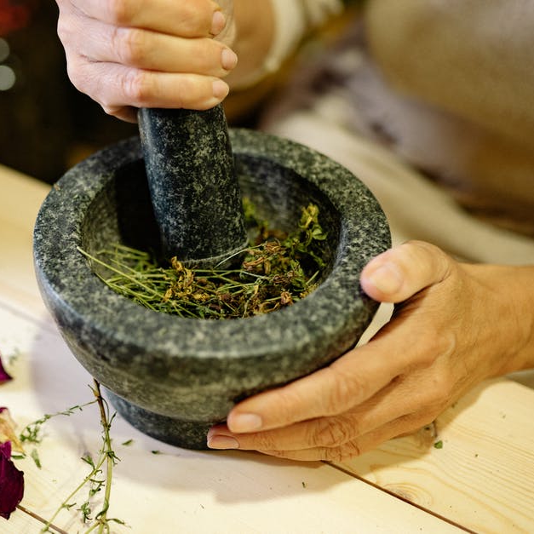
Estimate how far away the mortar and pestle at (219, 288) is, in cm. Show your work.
Edges: (82, 367), (342, 165)
Actual size ≈ 14.5 cm
Size in pixels = sqrt((342 - 82)^2 + (367 - 165)^2) = 329 px
Focal length ≈ 1090 px
Distance = focal length * actual size / size in pixels = 1090 * 14.5 / 329 = 48.0 cm
